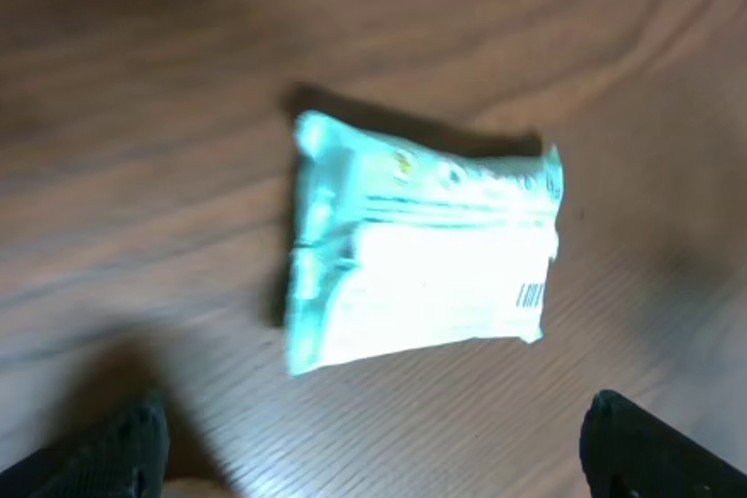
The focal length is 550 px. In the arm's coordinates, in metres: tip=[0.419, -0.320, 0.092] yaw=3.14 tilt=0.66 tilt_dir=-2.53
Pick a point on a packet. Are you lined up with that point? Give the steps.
Packet: at (425, 247)
Going straight down, the gripper lands at: (205, 305)
Offset right in the image ~ 0.073 m
Offset up in the image ~ 0.017 m
Image right, in the arm's axes = (cos(yaw), sin(yaw)) = (cos(3.14), sin(3.14)) = (-1.000, 0.002)
Image up, in the arm's axes = (-sin(yaw), cos(yaw)) = (-0.002, -1.000)
Move = offset right * image right + offset up * image up = 0.073 * (-1.000, 0.002) + 0.017 * (-0.002, -1.000) = (-0.073, -0.017) m
Goal = tip + move = (0.419, -0.320) + (-0.073, -0.017) = (0.346, -0.337) m
Distance to move = sqrt((-0.073)**2 + (-0.017)**2) = 0.075 m
Lined up (within 0.02 m)? 0.075 >= 0.02, so no
